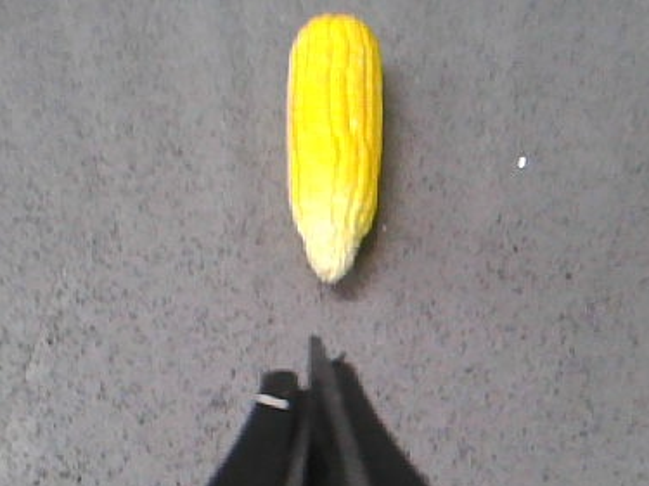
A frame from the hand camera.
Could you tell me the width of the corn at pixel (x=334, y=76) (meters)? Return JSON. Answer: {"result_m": 0.045}
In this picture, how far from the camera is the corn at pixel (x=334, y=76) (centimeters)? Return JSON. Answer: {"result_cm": 43.3}
